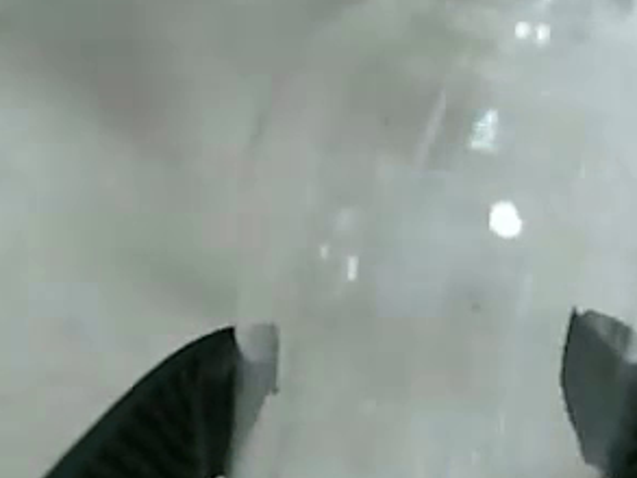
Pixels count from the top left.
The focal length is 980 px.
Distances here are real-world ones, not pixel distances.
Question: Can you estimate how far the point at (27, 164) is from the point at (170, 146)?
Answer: 1.0 in

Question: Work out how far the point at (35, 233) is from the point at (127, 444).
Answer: 2.6 in

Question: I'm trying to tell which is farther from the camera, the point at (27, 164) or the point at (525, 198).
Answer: the point at (27, 164)

